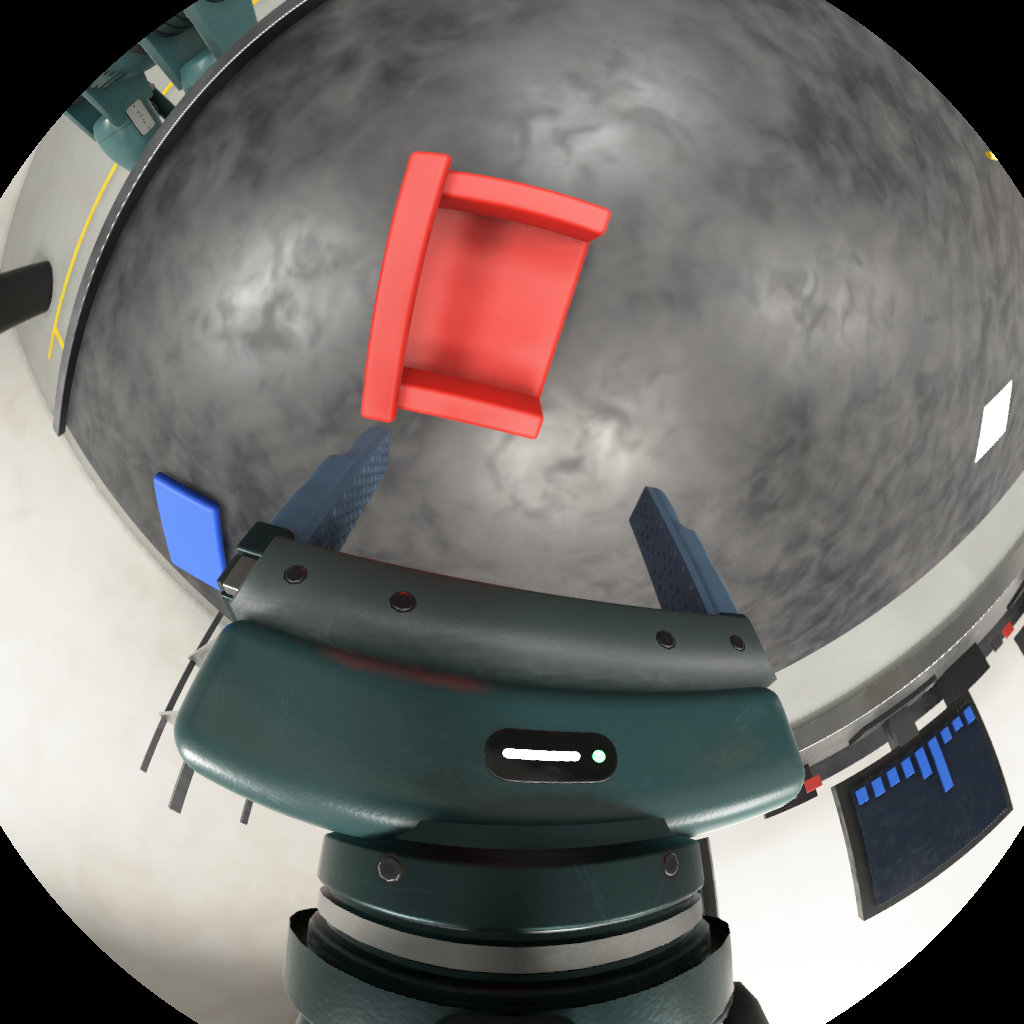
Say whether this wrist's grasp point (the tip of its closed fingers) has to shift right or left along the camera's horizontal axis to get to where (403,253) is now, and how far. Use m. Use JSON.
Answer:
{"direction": "left", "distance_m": 0.048}

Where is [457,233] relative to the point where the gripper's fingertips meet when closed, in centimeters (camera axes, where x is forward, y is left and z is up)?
(-0.8, 3.0, 12.6)

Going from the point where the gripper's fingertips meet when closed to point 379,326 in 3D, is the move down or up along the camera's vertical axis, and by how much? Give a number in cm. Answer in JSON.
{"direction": "up", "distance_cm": 6.6}

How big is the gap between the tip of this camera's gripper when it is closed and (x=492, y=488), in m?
0.09

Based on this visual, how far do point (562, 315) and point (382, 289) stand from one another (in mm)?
92

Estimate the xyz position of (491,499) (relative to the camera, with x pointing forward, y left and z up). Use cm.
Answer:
(24.6, 1.4, 0.9)

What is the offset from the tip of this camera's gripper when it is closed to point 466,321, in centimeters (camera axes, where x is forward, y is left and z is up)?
(2.0, 2.7, 8.5)

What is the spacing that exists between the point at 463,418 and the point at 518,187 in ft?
0.37

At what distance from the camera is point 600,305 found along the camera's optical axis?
17.2 centimetres

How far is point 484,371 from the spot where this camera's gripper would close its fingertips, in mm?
74

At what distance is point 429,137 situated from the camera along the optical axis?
0.11 metres

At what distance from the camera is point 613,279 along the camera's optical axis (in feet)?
0.53

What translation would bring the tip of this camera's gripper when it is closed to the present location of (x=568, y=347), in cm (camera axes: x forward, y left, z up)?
(3.5, -2.9, 7.7)

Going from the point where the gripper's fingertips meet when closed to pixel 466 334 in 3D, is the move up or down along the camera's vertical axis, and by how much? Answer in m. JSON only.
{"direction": "up", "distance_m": 0.079}

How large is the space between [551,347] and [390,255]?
0.10 m

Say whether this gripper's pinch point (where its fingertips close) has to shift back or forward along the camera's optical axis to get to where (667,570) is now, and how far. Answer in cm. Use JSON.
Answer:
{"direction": "back", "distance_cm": 3.2}

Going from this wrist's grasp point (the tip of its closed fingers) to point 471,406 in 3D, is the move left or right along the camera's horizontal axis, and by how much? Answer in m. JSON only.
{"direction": "left", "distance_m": 0.022}

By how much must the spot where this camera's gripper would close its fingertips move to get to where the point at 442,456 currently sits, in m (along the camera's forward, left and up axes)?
(0.076, 0.047, 0.020)

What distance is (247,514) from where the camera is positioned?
25.8 cm

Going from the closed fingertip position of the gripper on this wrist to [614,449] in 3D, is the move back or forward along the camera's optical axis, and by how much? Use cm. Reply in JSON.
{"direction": "forward", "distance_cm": 7.1}
